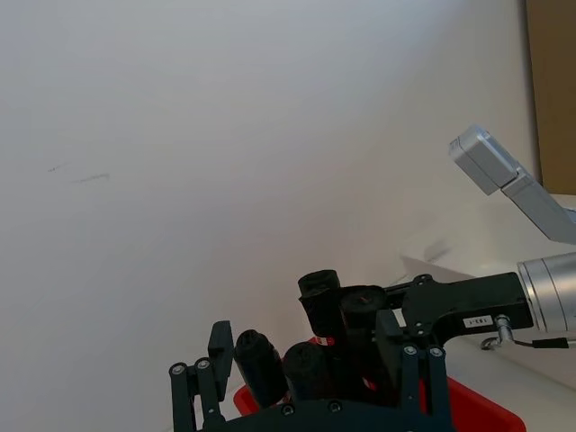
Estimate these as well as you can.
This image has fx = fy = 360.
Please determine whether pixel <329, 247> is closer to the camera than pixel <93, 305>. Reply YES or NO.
NO
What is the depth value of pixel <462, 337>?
465 mm
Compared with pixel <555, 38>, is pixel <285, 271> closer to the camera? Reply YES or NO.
YES
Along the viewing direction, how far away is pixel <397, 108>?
611 mm
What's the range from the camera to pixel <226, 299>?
498 mm
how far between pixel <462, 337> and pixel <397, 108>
375 mm
